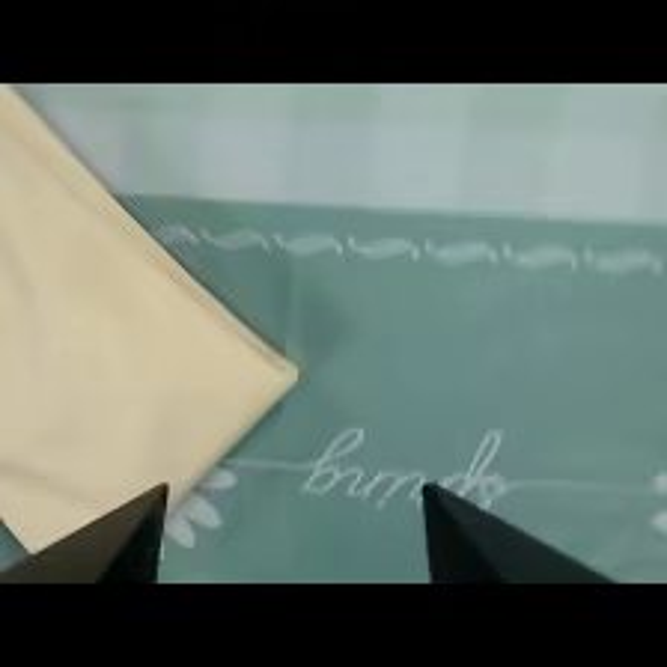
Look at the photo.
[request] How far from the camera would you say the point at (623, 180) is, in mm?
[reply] 310 mm from the camera.
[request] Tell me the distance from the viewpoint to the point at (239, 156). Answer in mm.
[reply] I'd say 337 mm.
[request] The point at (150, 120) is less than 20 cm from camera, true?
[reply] No
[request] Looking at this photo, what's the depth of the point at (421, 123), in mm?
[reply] Its depth is about 320 mm.
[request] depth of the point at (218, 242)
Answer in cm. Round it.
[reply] Roughly 35 cm from the viewpoint.
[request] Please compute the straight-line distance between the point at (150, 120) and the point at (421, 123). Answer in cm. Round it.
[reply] Approximately 13 cm.
